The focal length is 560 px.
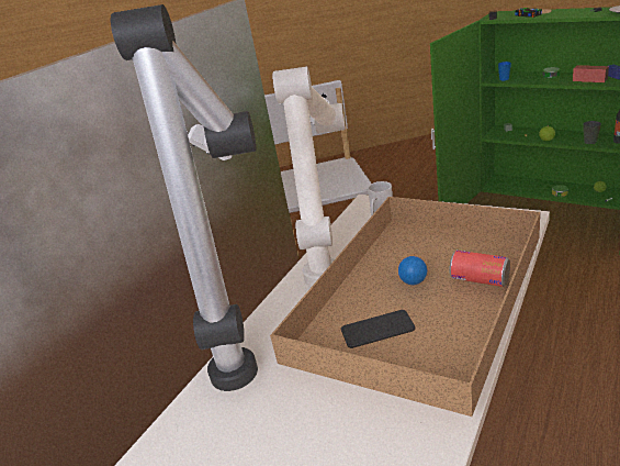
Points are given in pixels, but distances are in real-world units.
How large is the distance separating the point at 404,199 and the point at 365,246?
18.2 centimetres

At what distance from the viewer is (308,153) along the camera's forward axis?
125.9 centimetres

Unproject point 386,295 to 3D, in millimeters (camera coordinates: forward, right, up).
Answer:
(1273, 176, -142)

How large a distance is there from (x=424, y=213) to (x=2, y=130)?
980mm

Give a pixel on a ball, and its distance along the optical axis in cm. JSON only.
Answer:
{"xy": [413, 270], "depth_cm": 124.8}

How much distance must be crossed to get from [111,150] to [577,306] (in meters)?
1.919

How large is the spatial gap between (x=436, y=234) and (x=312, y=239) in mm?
370

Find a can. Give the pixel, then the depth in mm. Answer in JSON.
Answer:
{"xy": [480, 268], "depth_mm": 1212}

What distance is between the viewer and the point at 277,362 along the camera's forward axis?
44.92 inches

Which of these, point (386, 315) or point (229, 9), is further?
point (229, 9)

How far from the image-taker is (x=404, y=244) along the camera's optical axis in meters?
1.445

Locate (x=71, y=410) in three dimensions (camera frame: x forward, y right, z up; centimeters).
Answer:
(125.2, -51.9, -38.7)

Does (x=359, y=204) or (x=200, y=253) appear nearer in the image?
(x=200, y=253)

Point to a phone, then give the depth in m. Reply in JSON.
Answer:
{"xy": [376, 329], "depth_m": 1.165}

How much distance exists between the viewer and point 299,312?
118.4cm

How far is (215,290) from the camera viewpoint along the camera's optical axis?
1028 mm

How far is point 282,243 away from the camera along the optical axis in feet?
6.325

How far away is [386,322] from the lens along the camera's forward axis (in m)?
1.177

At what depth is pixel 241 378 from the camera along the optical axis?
108.7cm

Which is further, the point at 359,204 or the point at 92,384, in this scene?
the point at 359,204
